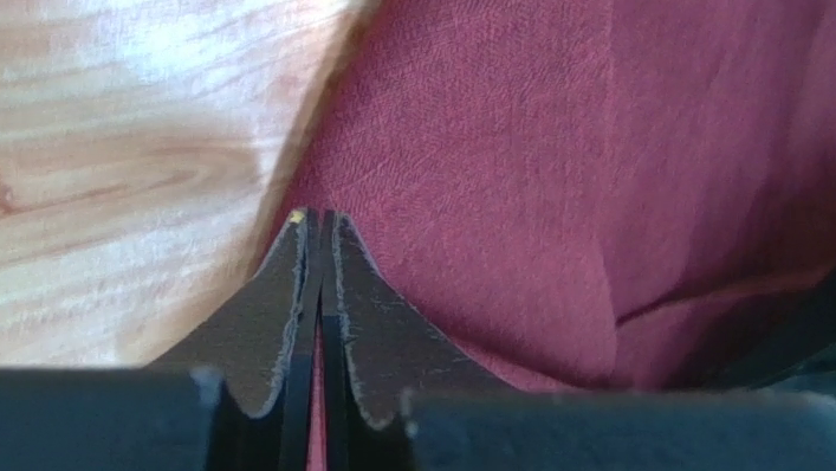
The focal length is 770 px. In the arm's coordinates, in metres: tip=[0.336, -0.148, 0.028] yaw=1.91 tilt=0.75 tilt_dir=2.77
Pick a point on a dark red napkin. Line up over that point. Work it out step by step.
Dark red napkin: pixel (583, 156)
Spot straight below the gripper: (269, 192)
Error right in the picture ≈ 0.090 m
Error up in the picture ≈ -0.005 m, after correcting for the viewing angle (in raw pixels, the point is above the landing spot)
Picture right, in the arm's axes = (cos(yaw), sin(yaw)) = (cos(1.91), sin(1.91)) = (-0.333, 0.943)
Picture up, in the arm's axes = (-sin(yaw), cos(yaw)) = (-0.943, -0.333)
Move = error right × picture right + error up × picture up = 0.090 × (-0.333, 0.943) + (-0.005) × (-0.943, -0.333) = (-0.025, 0.087) m
Goal = tip + move = (0.336, -0.148) + (-0.025, 0.087) = (0.311, -0.061) m
Distance to move = √((-0.025)² + 0.087²) = 0.091 m
Lined up to begin with (within 0.02 m)? 0.091 ≥ 0.02, so no
